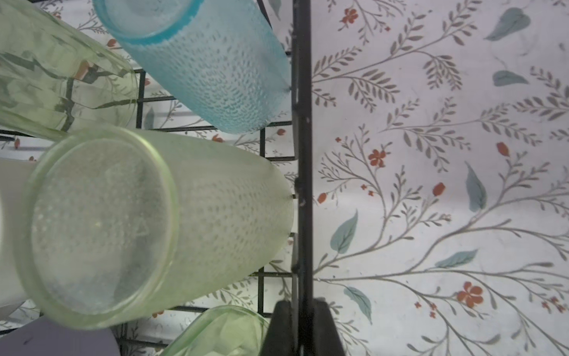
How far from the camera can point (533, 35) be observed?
170 millimetres

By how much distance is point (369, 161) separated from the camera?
0.19 m

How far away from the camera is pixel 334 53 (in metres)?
0.21

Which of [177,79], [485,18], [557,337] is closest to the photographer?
[177,79]

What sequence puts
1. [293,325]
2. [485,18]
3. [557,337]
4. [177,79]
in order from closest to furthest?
1. [293,325]
2. [177,79]
3. [557,337]
4. [485,18]

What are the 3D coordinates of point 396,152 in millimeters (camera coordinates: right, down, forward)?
(85, -18, 189)

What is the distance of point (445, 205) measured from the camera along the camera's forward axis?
6.98 inches

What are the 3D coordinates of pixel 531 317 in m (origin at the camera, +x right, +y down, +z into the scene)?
(0.160, 0.084, 0.159)

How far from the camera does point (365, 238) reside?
19.1 cm

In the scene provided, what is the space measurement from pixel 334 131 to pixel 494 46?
0.426 feet

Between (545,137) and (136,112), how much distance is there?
330 mm

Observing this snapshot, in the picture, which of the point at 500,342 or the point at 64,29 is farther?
the point at 64,29

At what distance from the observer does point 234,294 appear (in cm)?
21.4

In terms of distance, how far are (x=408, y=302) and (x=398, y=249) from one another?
35 millimetres

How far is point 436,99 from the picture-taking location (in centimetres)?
18.5

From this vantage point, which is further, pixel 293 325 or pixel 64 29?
pixel 64 29

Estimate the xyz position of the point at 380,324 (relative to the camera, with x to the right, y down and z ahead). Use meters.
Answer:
(0.069, 0.097, 0.184)

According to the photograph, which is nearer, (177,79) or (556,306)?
(177,79)

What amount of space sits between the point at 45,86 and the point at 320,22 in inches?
8.04

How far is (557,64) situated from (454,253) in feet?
0.47

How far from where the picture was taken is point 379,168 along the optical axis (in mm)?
192

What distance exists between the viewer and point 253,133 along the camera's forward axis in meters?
0.22
